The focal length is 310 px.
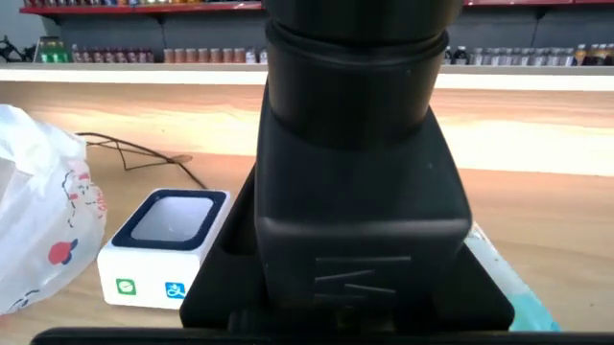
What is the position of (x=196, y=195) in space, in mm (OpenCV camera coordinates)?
(-116, 24, 331)

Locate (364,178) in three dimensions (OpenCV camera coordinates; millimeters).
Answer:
(11, 1, 60)

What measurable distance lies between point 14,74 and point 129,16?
4.837 ft

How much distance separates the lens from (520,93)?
441 millimetres

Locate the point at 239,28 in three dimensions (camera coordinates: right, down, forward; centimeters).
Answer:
(-37.8, -82.4, 175.8)

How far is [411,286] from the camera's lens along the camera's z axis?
0.07 metres

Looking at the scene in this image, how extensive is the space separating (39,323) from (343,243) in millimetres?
326

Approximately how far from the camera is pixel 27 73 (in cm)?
53.8

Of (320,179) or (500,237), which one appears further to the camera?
(500,237)

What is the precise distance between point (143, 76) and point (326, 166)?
1.773 ft

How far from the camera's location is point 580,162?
463 millimetres

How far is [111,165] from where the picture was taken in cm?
57.6

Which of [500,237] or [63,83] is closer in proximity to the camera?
[500,237]

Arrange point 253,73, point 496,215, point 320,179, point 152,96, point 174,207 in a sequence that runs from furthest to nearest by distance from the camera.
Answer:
point 152,96
point 253,73
point 496,215
point 174,207
point 320,179

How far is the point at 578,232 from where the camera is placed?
34.7cm

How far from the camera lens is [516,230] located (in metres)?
0.36

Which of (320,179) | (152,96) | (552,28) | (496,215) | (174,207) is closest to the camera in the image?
(320,179)

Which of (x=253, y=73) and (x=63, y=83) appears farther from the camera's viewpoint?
(x=63, y=83)

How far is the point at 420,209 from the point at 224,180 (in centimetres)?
47.0

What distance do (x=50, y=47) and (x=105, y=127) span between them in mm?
1493

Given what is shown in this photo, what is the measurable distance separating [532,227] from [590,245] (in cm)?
5.1

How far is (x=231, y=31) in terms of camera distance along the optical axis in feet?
5.80

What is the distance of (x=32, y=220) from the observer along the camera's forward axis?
0.28 meters
